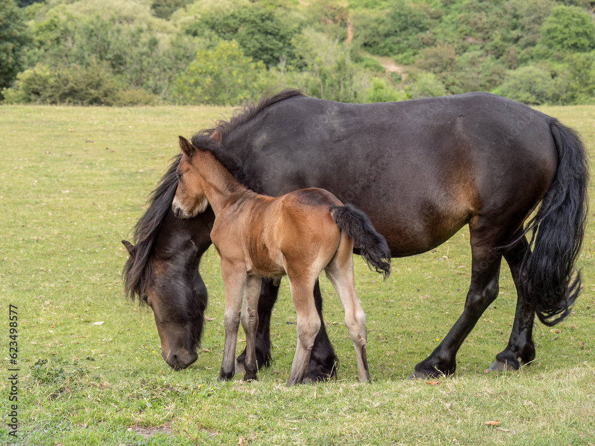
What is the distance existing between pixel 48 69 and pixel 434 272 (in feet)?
76.0

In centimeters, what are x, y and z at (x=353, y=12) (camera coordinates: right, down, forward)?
(701, -2630, 6875)

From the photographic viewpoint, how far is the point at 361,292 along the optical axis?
307 inches

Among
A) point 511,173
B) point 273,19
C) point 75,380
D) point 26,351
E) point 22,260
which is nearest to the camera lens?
point 75,380

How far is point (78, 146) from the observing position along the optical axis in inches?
613

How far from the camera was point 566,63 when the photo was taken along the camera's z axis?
42594 mm

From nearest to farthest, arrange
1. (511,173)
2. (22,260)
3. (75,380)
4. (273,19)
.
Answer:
(75,380) < (511,173) < (22,260) < (273,19)

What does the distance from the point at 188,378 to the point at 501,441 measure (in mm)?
2469

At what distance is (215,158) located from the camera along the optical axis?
466cm

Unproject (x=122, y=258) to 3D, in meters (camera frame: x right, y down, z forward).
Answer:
(-2.85, 0.58, 8.97)

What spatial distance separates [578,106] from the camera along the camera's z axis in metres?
20.4

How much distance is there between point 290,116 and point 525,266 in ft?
8.38

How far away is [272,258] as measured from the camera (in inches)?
166

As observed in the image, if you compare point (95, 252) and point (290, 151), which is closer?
point (290, 151)

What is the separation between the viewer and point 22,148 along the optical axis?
15133 millimetres

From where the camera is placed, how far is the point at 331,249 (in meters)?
4.02

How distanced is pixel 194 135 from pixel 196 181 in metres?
0.39

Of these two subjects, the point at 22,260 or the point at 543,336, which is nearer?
the point at 543,336

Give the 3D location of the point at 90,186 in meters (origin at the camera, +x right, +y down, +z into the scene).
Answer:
(-4.81, -0.85, 12.78)

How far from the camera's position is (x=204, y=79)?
29.4 metres

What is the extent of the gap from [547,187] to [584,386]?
1.83 metres

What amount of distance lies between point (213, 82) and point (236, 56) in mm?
3642
